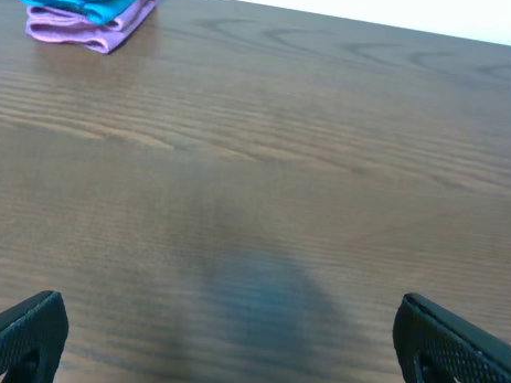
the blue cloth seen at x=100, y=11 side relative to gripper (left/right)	Left
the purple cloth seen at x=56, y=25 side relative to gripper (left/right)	Left
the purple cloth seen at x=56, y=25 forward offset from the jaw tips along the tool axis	358 mm
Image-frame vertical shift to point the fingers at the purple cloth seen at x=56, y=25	Up
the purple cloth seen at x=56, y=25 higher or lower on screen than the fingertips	Higher
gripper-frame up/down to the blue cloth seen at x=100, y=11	Up 71 mm
